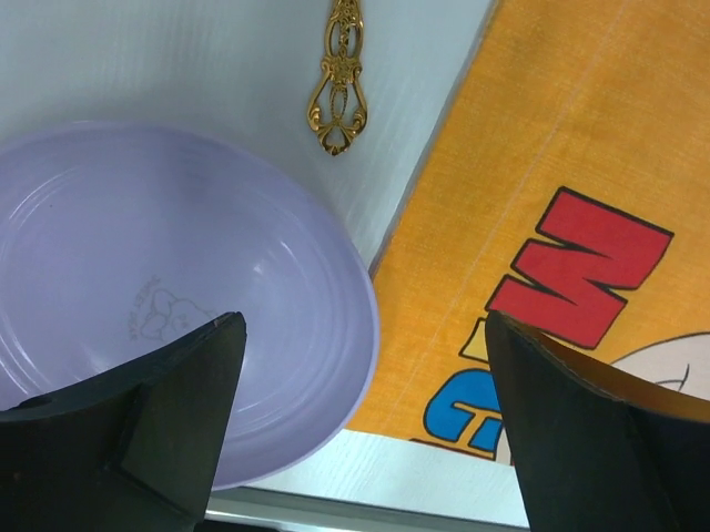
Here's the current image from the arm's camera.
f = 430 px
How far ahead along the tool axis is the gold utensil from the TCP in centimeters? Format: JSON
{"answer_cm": 9.2}

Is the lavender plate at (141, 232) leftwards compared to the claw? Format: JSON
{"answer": true}

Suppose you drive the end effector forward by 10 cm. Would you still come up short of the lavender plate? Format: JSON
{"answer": false}

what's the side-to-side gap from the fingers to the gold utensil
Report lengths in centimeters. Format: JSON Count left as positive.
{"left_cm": 1.0}

